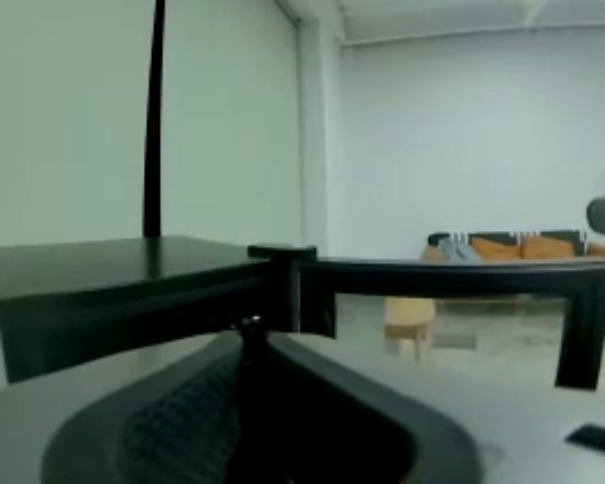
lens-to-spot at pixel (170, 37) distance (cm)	114
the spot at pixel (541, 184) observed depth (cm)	327
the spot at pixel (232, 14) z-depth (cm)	159
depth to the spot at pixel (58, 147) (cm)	78
